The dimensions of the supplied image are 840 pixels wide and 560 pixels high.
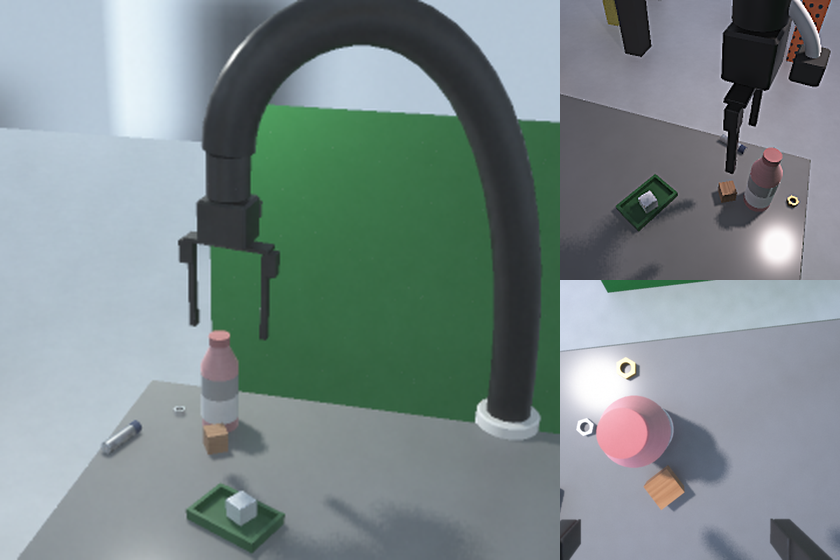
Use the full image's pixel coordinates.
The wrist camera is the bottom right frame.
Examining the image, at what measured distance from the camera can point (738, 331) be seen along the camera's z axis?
320 millimetres

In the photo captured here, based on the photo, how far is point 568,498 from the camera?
305 millimetres

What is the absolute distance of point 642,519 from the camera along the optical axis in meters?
0.309

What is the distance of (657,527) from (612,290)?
2.733ft

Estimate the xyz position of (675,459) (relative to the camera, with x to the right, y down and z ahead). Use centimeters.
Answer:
(-2.6, 4.2, 31.3)

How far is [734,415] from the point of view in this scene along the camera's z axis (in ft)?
1.041

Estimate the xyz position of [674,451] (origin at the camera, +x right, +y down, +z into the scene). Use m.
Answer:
(-0.027, 0.034, 0.313)

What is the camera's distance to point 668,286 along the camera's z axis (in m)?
0.934

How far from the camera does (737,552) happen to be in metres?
0.315

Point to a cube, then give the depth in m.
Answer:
[664,487], 0.283 m

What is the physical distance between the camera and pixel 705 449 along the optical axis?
1.033 ft

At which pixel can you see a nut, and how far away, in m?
[580,426], 0.301 m

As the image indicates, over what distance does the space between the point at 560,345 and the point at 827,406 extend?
857mm

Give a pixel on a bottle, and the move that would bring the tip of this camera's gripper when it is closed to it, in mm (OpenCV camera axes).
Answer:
(634, 432), offset (-27, -45, 32)

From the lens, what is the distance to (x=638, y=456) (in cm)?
19.4
